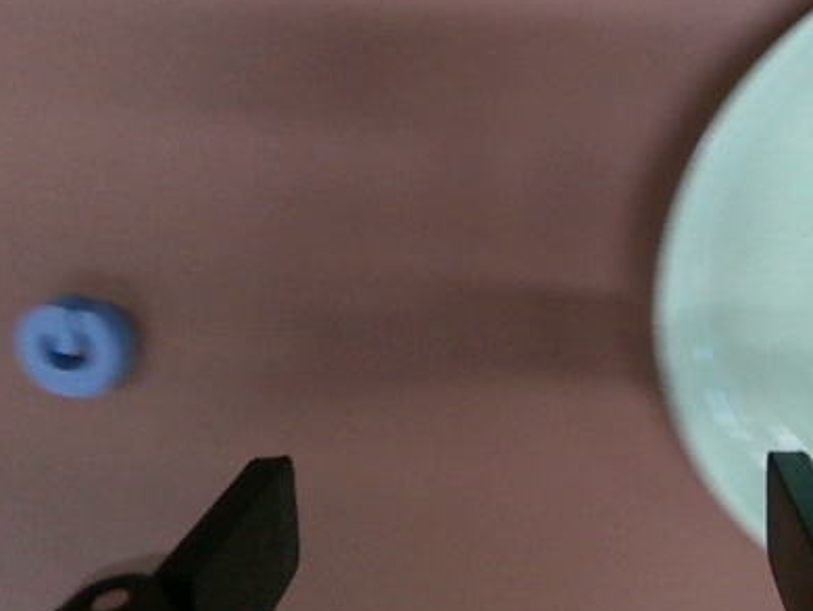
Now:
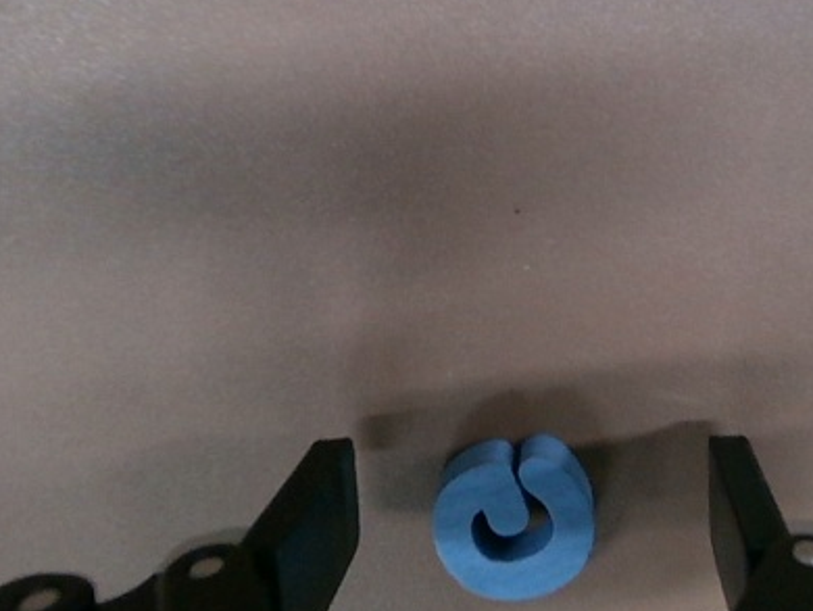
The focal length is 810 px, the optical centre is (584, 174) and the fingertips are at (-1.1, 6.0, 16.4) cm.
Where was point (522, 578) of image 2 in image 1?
[69, 382]
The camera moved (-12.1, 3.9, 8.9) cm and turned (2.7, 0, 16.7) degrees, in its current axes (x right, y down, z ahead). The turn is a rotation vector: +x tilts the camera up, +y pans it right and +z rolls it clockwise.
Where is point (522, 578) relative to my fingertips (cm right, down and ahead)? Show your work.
In image 1: (69, 382)
Lens distortion: small
Corrected for the turn = (69, 382) rotated by (-2.7, 0, -16.7) degrees = (148, 565)
Parallax in x = 148 - 522 = -374 px
Pixels from centre = 148 - 584 = -436 px
Depth = (focal length · move right - pixels from centre · move ahead) / parallax = (810 · (-12.1) - (-436) · 8.9) / (-374) = (-9801 - (-3880.4)) / (-374) = -5920.6 / (-374) = 15.8 cm
Right of the camera = (x - centre x) · depth / focal length = (522 - 584) · 15.8 / 810 = -1.2 cm
Down from the camera = (y - centre y) · depth / focal length = (578 - 174) · 15.8 / 810 = 7.9 cm
From the fingertips = (right, down, depth) - fingertips = (-1.2, 7.9, 15.8) - (-1.1, 6.0, 16.4) = (-0.1, 1.9, -0.6) cm
Between the fingers? no
